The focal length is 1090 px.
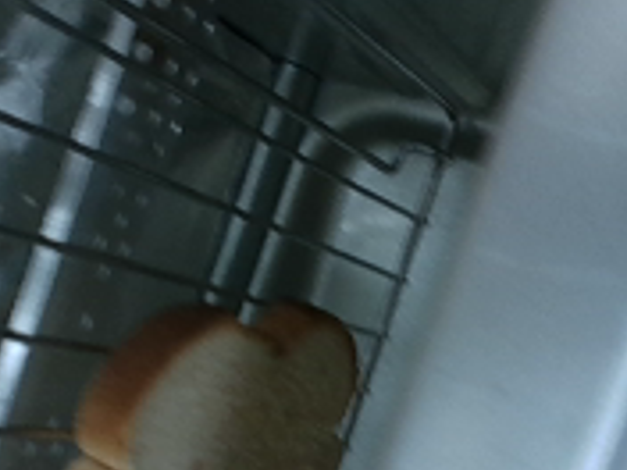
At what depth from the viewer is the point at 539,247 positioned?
120 mm

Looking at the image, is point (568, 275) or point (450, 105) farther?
point (450, 105)

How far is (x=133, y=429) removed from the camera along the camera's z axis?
21.0 centimetres

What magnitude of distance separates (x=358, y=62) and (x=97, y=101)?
0.088 metres

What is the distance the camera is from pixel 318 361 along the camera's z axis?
26.7 centimetres

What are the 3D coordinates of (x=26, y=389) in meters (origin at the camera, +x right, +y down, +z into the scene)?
(-0.071, 0.038, 0.267)

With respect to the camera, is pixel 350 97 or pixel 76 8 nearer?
pixel 76 8

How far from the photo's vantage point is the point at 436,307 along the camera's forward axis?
0.122 metres

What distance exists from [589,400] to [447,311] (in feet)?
0.058

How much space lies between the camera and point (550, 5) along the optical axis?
123 millimetres

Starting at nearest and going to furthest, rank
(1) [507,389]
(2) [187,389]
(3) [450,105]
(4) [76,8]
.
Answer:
1. (1) [507,389]
2. (2) [187,389]
3. (4) [76,8]
4. (3) [450,105]

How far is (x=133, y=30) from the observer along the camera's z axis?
26.4 cm

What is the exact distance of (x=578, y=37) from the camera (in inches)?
4.80

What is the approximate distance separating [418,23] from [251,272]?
0.409 ft

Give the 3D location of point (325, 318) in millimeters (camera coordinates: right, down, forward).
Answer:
(3, 20, 266)

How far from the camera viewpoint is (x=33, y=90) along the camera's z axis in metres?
0.268

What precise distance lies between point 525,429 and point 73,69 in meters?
0.189

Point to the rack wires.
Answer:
[1, 236]
